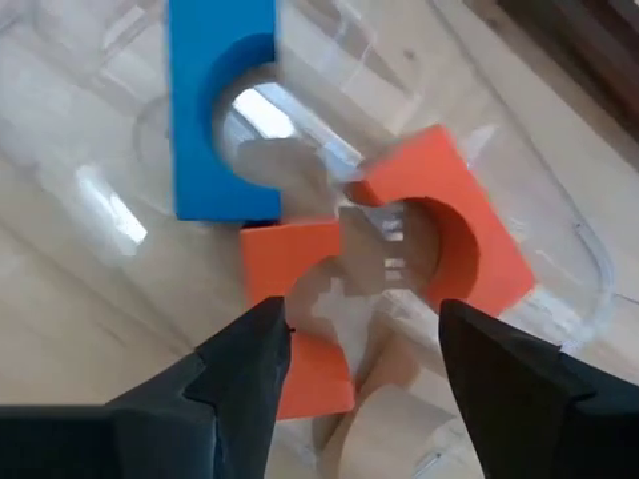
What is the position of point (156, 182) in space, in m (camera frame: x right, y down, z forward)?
(-0.058, -0.020, 0.154)

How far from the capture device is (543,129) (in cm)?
16.4

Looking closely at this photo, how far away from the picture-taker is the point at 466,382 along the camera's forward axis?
8.7cm

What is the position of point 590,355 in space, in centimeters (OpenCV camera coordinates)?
(11.2, 4.8, 17.6)

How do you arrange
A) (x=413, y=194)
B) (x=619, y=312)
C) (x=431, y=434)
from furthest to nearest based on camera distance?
(x=619, y=312)
(x=431, y=434)
(x=413, y=194)

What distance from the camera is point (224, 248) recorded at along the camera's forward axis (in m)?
0.159

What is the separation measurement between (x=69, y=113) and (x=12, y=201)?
0.120ft

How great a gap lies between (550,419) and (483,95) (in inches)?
5.18

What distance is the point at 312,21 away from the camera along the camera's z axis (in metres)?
0.152

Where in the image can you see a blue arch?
[218, 120]

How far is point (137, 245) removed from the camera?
15.6 cm

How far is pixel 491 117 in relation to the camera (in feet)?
0.529

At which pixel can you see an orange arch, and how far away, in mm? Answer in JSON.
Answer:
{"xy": [445, 233], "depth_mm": 152}

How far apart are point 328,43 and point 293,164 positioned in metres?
0.044

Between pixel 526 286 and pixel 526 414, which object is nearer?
pixel 526 414

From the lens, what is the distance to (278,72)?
0.502ft

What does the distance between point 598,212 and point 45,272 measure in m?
0.210

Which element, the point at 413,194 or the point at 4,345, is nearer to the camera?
the point at 413,194

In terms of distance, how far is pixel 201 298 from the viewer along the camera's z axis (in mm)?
160
